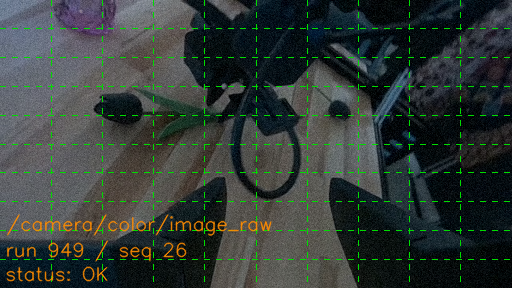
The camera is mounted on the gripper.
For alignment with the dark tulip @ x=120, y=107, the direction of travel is left.
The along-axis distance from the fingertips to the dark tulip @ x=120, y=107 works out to 16.7 centimeters.
